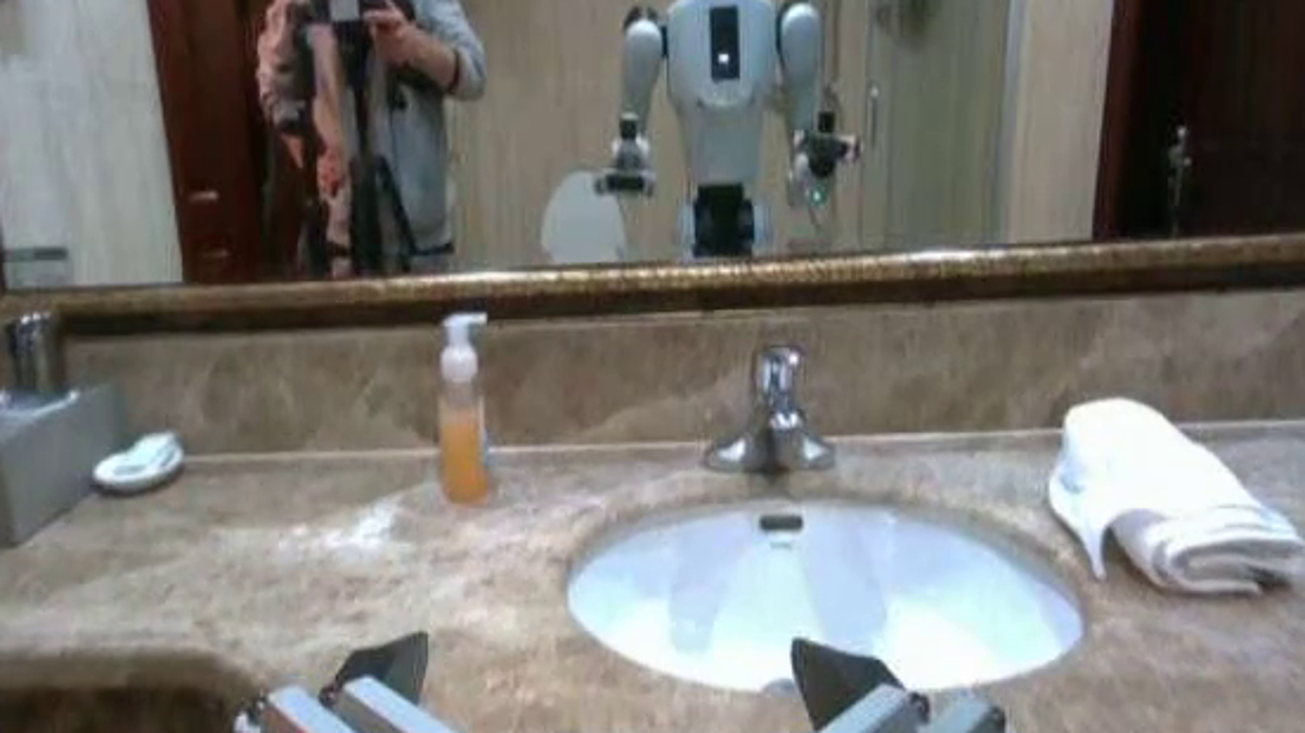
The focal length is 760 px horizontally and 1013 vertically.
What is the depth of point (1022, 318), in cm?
79.7
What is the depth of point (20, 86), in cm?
104.1
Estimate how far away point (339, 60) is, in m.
1.63
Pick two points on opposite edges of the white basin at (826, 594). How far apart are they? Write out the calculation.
True size: about 39.6 cm
Edges: (568, 600), (1067, 589)
Apparent size = sqrt((1067 - 568)^2 + (600 - 589)^2) = 499 px
